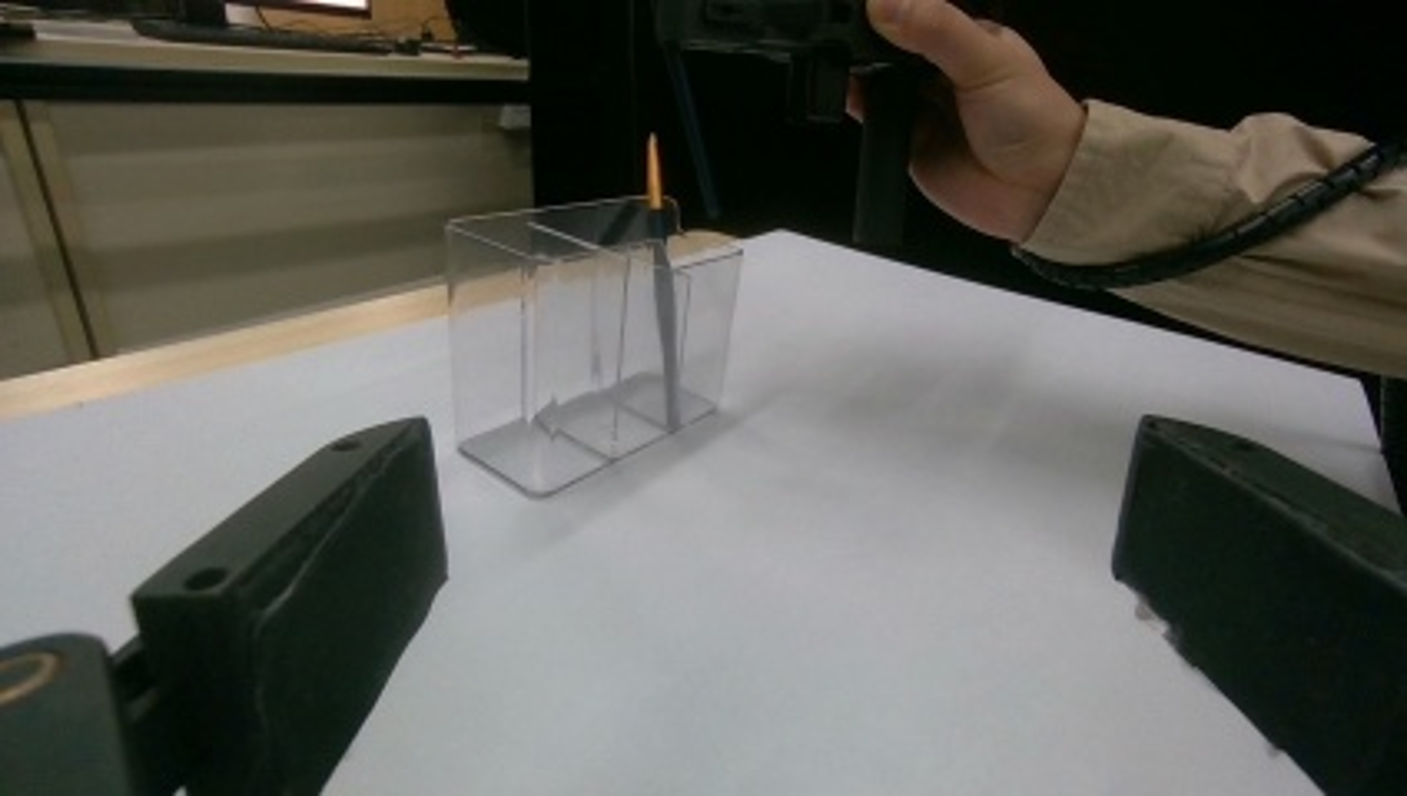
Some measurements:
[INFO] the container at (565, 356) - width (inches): 5
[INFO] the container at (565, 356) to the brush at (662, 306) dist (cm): 5
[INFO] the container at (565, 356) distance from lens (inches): 11
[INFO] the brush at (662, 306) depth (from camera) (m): 0.30
